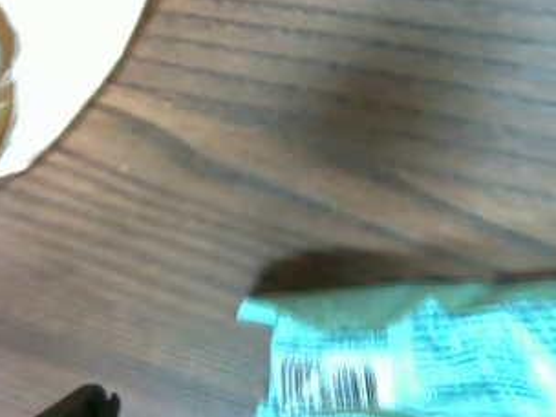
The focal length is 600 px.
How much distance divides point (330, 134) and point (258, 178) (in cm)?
2.2

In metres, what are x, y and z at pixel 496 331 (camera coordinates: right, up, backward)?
(0.048, -0.027, -0.126)

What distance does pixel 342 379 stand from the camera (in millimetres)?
134

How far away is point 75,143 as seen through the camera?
16.8cm

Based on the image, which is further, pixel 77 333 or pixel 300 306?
pixel 77 333

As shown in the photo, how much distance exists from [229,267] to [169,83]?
51mm

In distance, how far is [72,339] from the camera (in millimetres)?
177

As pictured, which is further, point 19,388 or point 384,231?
point 19,388

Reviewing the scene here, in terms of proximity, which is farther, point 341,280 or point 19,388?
point 19,388

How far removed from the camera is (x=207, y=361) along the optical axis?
0.553ft

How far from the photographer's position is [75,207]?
0.560 feet

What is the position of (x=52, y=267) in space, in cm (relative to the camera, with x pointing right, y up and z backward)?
(-6.2, -1.7, -17.5)

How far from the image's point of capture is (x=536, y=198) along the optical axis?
0.141 m

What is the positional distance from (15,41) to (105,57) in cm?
2.0

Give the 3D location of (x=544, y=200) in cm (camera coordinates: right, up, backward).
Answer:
(6.7, 0.2, -14.1)

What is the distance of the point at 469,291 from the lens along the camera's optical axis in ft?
0.467

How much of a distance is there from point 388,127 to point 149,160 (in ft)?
0.211

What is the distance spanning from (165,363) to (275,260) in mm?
44

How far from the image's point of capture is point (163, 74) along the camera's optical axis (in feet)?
0.523

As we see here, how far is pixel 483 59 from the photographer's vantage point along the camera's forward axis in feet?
0.458
